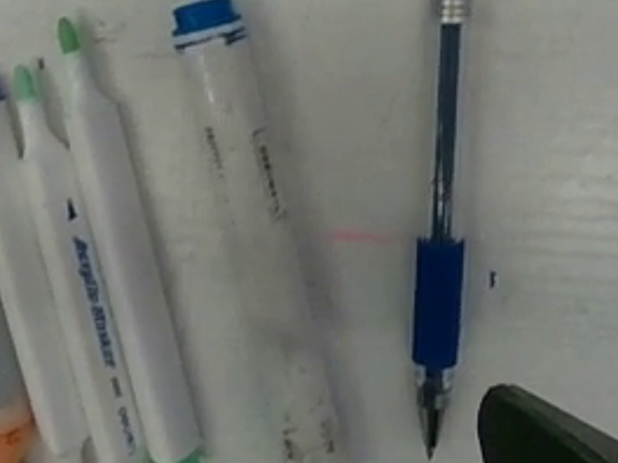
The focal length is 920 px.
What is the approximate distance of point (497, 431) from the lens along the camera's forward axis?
142 mm

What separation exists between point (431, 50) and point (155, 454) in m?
0.114

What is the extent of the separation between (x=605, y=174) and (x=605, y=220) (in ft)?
0.035

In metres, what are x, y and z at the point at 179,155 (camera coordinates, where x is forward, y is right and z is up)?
(0.208, -0.030, 0.017)

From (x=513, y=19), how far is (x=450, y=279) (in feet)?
0.185

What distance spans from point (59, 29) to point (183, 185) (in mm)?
44

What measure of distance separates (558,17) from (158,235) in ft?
0.325

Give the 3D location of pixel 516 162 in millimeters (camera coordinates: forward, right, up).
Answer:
(205, 45, 15)

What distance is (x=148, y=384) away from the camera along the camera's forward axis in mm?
216

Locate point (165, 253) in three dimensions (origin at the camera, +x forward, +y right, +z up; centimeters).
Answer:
(21.4, -3.4, -0.5)

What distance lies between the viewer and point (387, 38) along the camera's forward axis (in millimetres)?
199

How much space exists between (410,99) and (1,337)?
0.356ft

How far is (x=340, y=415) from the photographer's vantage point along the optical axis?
0.225 meters

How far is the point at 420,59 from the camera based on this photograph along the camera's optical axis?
0.655 feet

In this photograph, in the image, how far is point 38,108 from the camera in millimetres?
201

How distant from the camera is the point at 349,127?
0.205m

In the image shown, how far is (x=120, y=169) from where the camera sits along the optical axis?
0.205 metres

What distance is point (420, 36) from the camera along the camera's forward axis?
0.198 metres
